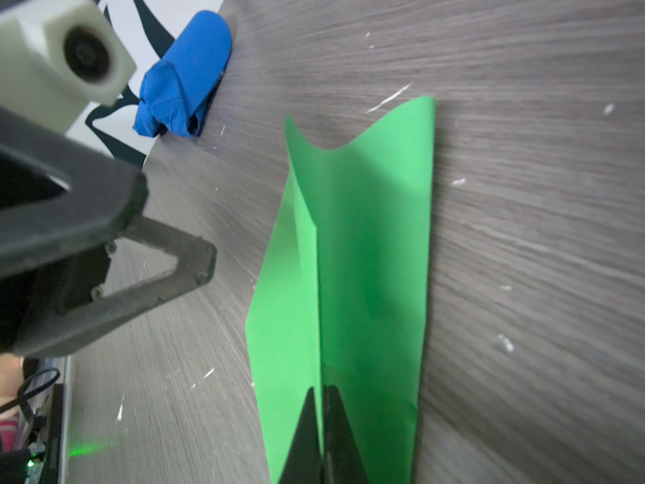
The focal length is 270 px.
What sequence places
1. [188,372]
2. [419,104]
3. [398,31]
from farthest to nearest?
[188,372] > [398,31] > [419,104]

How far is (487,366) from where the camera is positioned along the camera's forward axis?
0.076m

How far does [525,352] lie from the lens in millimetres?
72

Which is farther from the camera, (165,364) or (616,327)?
(165,364)

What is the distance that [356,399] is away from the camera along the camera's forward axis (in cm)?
9.6

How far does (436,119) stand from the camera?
0.367ft

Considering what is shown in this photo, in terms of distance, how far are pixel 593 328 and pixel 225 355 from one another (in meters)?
0.157

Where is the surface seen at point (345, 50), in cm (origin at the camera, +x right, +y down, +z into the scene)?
(1.5, -11.2, 17.1)

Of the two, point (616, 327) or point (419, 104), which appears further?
point (419, 104)

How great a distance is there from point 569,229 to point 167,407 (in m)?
0.224

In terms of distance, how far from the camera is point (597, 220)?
0.071 meters

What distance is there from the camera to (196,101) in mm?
305

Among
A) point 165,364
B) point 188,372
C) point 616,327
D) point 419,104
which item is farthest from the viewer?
point 165,364

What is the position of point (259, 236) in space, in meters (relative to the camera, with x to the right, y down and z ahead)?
(-0.039, -0.003, 0.170)

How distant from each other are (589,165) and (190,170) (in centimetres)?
30.6

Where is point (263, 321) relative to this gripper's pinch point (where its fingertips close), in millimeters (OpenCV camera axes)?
(-32, -13, 47)

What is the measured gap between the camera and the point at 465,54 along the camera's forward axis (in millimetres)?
113

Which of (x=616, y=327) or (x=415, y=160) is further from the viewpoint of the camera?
(x=415, y=160)

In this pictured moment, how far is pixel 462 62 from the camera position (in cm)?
11.3

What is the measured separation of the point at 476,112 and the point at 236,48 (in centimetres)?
31.2

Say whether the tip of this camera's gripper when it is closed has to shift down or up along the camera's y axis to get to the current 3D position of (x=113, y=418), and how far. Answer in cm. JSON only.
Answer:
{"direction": "down", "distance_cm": 8.5}

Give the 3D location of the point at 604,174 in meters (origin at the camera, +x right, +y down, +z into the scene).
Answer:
(0.077, -0.017, 0.072)

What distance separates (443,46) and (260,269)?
0.138 m

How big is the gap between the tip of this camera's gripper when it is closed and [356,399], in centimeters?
1.1

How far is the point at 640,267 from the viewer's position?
63 mm

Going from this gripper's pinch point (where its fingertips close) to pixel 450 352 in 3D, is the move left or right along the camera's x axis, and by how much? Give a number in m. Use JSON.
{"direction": "right", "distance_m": 0.039}

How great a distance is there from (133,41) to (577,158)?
0.592 meters
